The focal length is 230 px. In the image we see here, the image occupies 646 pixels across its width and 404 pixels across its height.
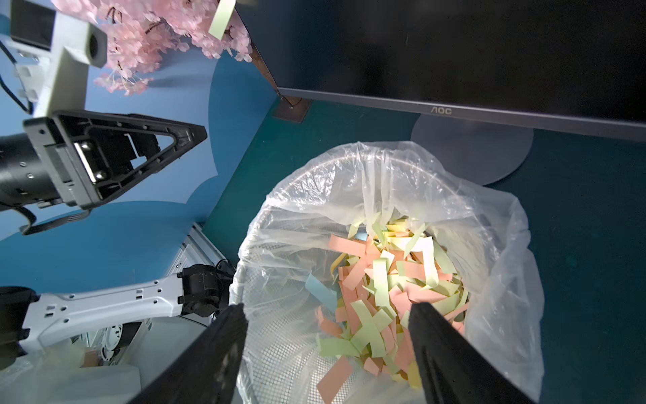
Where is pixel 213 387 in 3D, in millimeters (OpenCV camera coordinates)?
(-37, 62, 76)

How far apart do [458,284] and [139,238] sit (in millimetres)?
811

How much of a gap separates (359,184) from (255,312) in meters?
0.168

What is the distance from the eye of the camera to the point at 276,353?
238 mm

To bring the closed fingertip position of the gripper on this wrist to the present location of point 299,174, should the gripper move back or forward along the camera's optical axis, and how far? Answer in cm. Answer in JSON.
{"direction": "forward", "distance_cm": 15.3}

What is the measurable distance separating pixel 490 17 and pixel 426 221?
0.165 meters

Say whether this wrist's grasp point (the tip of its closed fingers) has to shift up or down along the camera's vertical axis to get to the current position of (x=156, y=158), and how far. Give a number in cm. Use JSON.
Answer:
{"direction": "up", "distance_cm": 7.6}

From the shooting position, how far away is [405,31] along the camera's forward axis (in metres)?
0.231

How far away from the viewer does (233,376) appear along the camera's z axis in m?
0.085

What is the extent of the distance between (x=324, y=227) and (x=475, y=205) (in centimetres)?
19.6

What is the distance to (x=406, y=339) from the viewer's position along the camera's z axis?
0.289 m

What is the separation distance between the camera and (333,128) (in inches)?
24.48

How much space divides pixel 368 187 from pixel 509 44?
0.536 feet

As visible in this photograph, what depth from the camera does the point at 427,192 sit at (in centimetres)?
18.5

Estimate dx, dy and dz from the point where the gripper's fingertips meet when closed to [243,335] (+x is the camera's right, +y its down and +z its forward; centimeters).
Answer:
(-3.9, 0.6, 0.2)

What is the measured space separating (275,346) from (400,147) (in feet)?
0.757

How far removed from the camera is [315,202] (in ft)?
0.813

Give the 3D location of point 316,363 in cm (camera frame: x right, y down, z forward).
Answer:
(-0.8, 18.5, 26.0)

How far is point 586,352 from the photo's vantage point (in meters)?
0.280

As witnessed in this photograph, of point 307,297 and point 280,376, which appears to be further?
point 307,297

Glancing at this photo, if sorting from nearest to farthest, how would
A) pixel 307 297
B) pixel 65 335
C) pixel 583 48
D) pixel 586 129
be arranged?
pixel 583 48 < pixel 586 129 < pixel 307 297 < pixel 65 335

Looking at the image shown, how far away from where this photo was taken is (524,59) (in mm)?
192

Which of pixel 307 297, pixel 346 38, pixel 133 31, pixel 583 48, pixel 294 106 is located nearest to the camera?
pixel 583 48

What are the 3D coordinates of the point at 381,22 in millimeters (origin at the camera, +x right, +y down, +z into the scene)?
(63, -166, 240)

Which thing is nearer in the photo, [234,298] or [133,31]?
[234,298]

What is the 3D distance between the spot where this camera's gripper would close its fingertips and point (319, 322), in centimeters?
24.1
